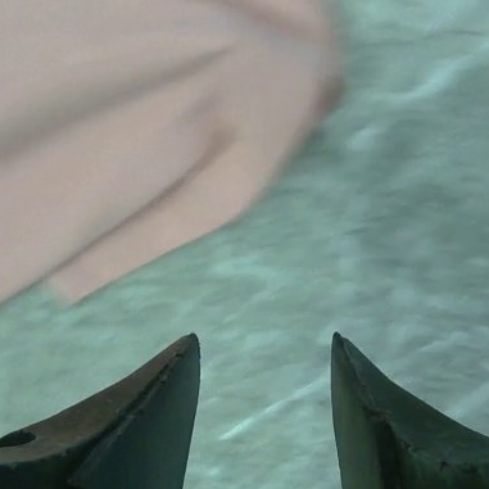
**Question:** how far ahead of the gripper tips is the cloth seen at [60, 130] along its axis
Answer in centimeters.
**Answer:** 10.2cm

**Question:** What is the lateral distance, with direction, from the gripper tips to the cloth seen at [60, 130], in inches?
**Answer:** Left: 3.4in

